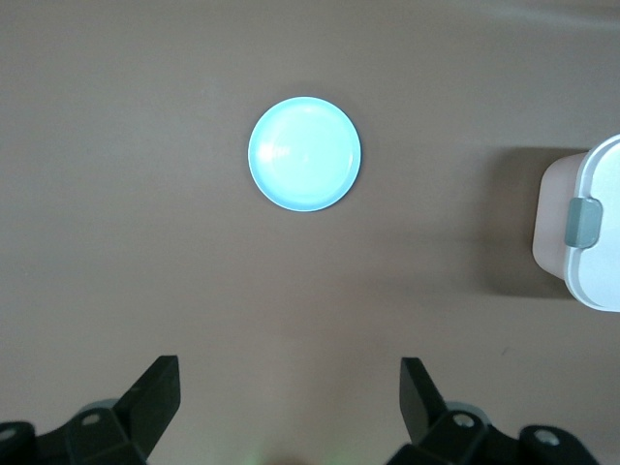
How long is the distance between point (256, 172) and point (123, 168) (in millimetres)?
235

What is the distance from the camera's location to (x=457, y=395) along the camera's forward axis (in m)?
0.69

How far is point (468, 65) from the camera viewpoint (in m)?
0.61

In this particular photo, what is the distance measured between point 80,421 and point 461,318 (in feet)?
2.18

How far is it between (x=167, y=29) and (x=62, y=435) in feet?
2.19

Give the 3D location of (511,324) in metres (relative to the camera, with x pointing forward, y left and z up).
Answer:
(0.670, -0.356, -0.157)

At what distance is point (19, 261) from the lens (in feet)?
2.22

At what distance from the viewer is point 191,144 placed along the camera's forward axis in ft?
2.09

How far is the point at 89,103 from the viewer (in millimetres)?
632

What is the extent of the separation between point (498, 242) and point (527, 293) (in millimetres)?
107

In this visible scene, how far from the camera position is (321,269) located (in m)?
0.66

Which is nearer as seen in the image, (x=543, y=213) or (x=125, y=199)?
(x=543, y=213)

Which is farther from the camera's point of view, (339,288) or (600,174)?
(339,288)

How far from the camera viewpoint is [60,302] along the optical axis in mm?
686

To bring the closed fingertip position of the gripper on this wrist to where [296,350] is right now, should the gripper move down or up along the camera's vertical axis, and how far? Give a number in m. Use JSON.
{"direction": "down", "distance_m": 0.146}

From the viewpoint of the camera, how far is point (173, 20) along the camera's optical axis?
61.0 centimetres

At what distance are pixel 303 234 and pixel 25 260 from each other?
1.666 ft

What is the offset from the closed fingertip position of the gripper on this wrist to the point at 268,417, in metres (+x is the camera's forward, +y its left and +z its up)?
(0.545, 0.073, -0.280)

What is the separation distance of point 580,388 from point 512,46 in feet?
2.02

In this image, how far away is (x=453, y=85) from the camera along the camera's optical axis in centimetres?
61.4

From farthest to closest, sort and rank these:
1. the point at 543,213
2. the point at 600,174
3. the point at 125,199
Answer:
the point at 125,199 > the point at 543,213 > the point at 600,174

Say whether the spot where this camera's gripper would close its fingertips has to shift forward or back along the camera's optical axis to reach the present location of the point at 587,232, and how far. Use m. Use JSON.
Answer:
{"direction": "forward", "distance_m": 0.322}

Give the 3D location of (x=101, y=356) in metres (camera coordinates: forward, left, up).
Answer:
(0.699, 0.397, -0.224)

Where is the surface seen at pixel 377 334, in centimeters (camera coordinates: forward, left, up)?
(68.0, -11.7, -17.8)

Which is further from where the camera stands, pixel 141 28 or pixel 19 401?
pixel 19 401

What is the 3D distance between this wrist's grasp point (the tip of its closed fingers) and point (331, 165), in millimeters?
501

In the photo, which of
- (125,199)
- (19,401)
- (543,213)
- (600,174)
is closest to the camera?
(600,174)
